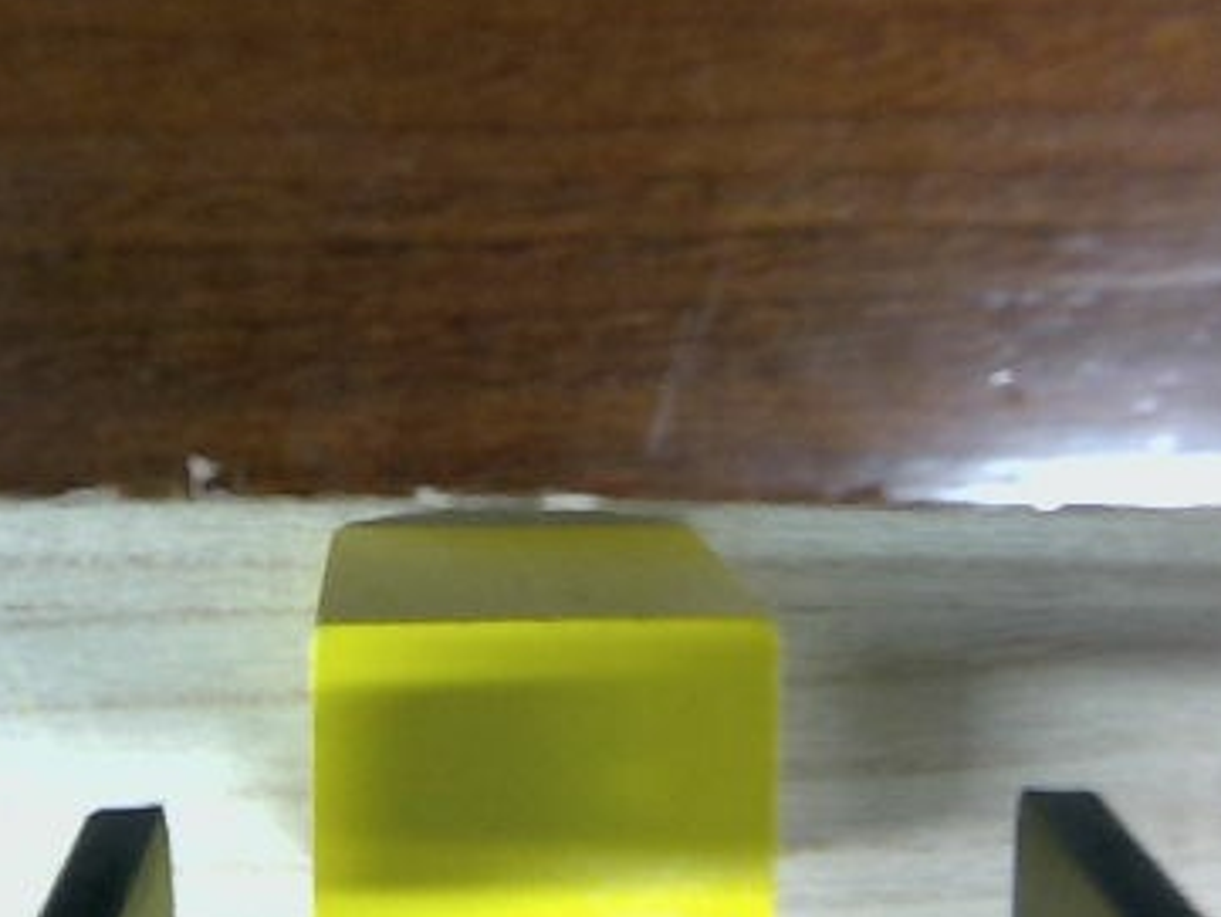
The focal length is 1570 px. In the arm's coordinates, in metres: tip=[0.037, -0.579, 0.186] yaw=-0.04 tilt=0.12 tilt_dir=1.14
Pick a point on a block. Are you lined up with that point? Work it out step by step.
Block: at (539, 688)
Going straight down, the gripper lands at: (581, 841)
Gap right in the picture ≈ -0.004 m
Gap up in the picture ≈ 0.017 m
Picture right, in the arm's axes = (cos(yaw), sin(yaw)) = (cos(-0.04), sin(-0.04)) = (0.999, -0.040)
Picture up, in the arm's axes = (-sin(yaw), cos(yaw)) = (0.040, 0.999)
Move = gap right × picture right + gap up × picture up = -0.004 × (0.999, -0.040) + 0.017 × (0.040, 0.999) = (-0.003, 0.017) m
Target = tip + move = (0.037, -0.579) + (-0.003, 0.017) = (0.034, -0.562) m
Length of the move = √((-0.003)² + 0.017²) = 0.017 m
Lined up (within 0.02 m)? 0.017 < 0.02, so yes
